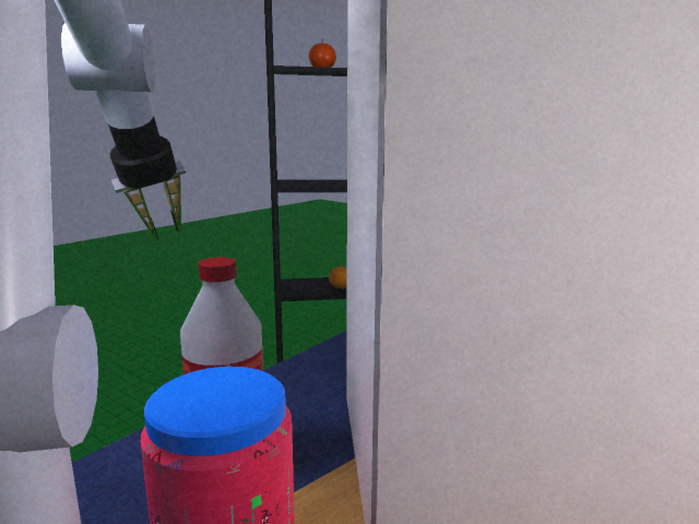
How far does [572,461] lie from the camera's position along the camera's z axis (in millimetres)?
386

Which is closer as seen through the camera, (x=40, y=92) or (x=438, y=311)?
(x=40, y=92)

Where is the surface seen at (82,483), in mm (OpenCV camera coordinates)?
(-232, 193, 492)

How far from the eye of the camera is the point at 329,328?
9.253 ft

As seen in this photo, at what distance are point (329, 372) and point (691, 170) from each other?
1.544 ft

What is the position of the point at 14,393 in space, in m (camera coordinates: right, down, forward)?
(-0.140, 0.055, 0.238)

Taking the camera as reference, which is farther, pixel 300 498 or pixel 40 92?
pixel 300 498

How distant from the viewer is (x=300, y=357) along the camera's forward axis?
72.8 cm

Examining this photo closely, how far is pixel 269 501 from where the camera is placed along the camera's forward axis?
1.062 ft

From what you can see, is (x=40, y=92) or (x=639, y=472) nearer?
(x=40, y=92)

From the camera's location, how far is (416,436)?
0.369m

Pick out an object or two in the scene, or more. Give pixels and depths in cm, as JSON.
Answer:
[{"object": "jar", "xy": [218, 450], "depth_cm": 30.2}]

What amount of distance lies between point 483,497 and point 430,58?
0.300 meters

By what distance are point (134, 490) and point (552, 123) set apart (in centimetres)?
44.4

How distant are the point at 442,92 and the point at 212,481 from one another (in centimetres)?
25.2

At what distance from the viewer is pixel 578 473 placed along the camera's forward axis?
0.389m

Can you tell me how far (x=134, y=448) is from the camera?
1.772 feet

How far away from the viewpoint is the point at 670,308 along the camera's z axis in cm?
35.8
